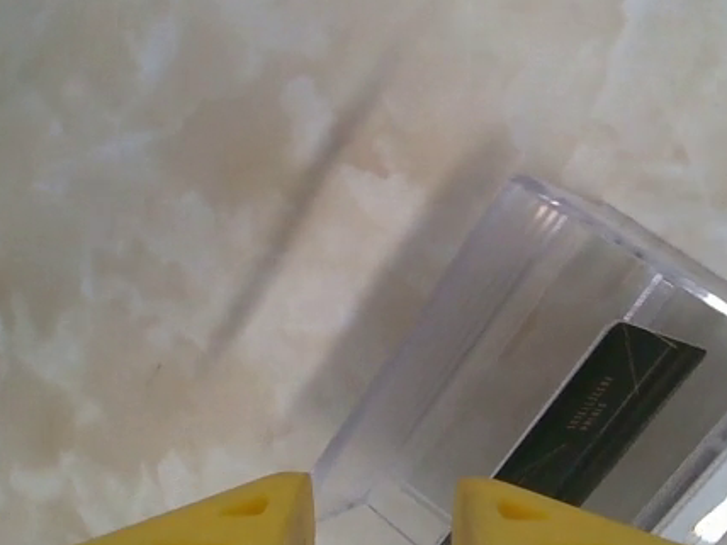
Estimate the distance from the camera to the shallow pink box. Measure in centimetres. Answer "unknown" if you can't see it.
unknown
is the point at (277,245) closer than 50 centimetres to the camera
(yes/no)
Yes
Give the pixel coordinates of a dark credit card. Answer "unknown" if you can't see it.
(602,403)
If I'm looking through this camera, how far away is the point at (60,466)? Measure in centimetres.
25.2
